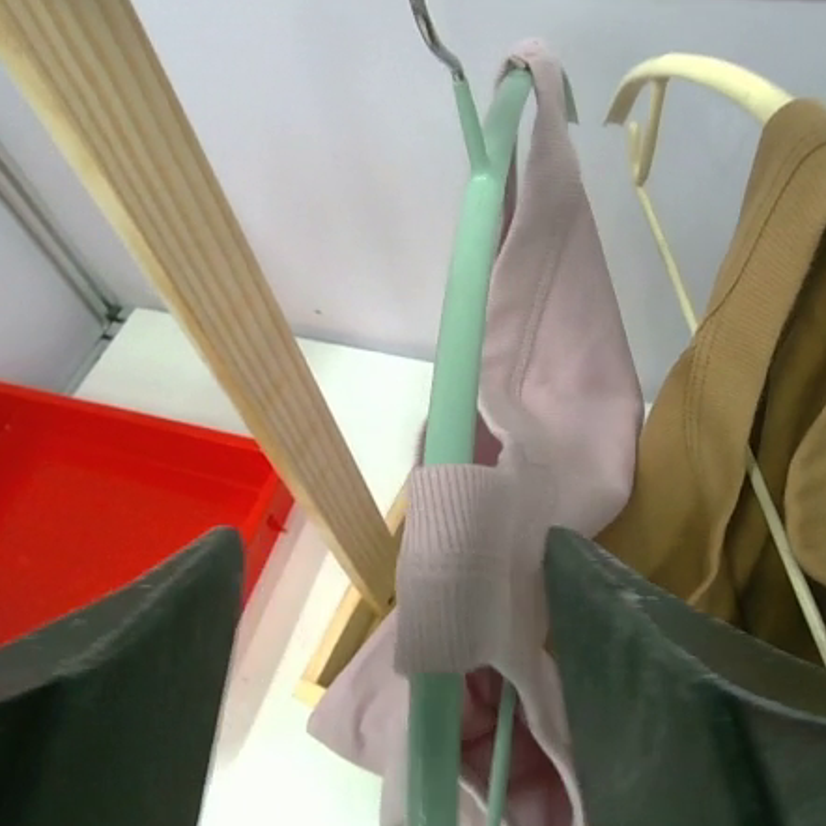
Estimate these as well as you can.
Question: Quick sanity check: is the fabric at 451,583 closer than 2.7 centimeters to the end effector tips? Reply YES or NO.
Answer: YES.

